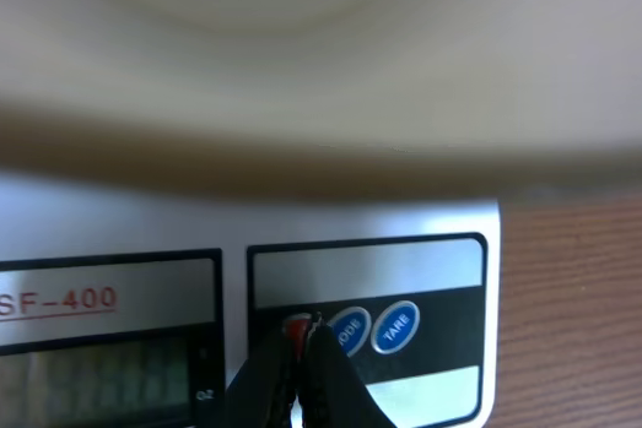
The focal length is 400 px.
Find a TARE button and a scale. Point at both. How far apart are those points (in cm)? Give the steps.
TARE button: at (397, 324), depth ≈ 10.5 cm
Scale: at (96, 293), depth ≈ 8.4 cm
Difference in the image plane ≈ 7.0 cm
Depth difference = 10.5 - 8.4 = 2.1 cm
Total distance = √(difference in the image plane² + depth difference²) = √(7.0² + 2.1²) = 7.3 cm
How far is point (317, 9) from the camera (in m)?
0.123
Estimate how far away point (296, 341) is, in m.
0.096
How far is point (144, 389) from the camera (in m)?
0.088
